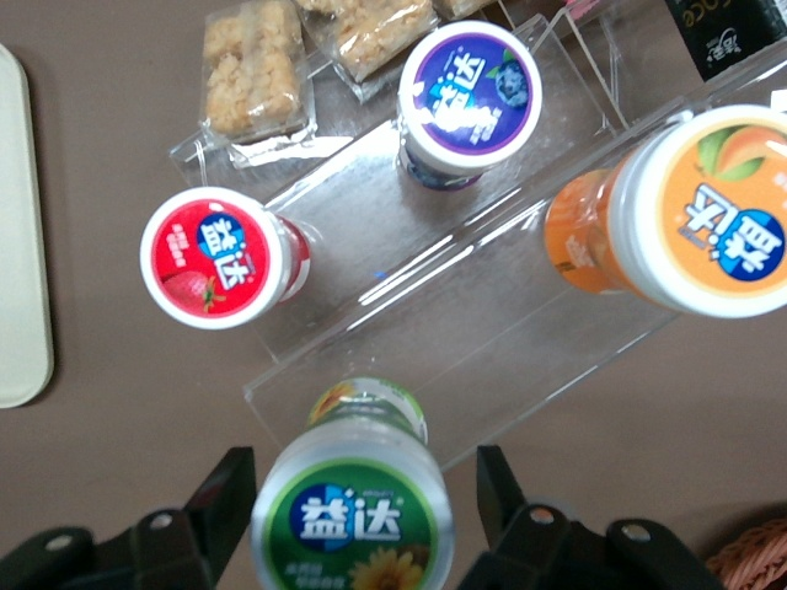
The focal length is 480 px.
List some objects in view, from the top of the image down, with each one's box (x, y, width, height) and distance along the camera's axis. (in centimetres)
wrapped snack bar: [202, 0, 107, 143]; 29.0 cm
wrapped snack bar: [296, 0, 142, 82]; 29.4 cm
clear plastic tray: [225, 0, 562, 468]; 20.5 cm
clear plastic tray: [170, 0, 414, 203]; 34.2 cm
white plastic object: [398, 21, 144, 157]; 17.7 cm
white plastic object: [0, 45, 53, 363]; 34.7 cm
white plastic object: [607, 104, 180, 214]; 12.0 cm
orange gum bottle: [545, 104, 242, 214]; 11.8 cm
white plastic object: [140, 187, 170, 142]; 17.9 cm

